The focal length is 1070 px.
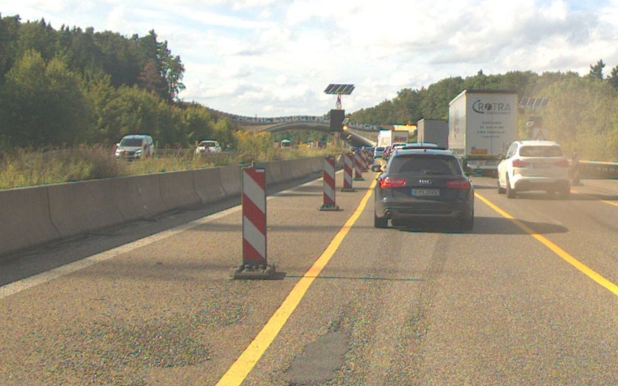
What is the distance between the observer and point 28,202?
1582 centimetres

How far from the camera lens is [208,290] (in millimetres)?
11817

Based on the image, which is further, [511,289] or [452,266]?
[452,266]

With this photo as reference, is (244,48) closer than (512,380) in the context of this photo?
No

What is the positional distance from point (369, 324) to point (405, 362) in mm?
1635

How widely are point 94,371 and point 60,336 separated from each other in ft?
4.84

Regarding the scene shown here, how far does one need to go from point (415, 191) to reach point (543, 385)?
39.8 feet

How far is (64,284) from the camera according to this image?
12.0 meters

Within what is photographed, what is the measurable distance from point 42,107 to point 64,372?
2983 inches

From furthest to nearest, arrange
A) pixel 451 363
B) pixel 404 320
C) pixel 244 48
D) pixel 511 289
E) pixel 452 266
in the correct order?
pixel 452 266
pixel 244 48
pixel 511 289
pixel 404 320
pixel 451 363

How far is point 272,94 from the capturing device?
12.7 m

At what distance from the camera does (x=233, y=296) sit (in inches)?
435

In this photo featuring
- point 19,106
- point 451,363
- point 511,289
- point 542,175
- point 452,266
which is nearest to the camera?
point 451,363

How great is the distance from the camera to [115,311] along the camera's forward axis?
33.3 ft

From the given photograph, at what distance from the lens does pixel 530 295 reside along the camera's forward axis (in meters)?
10.9

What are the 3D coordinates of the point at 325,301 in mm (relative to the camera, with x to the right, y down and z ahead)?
(173, 1015, 10596)

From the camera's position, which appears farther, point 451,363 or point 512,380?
point 451,363

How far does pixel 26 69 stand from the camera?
81586 millimetres

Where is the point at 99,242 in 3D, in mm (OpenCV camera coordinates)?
(-3152, 698, 16880)

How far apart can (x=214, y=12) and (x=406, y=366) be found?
6028 mm

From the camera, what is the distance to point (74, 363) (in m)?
7.81

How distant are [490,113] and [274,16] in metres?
39.5

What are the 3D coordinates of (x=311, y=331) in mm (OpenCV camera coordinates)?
(29, 1077, 8895)
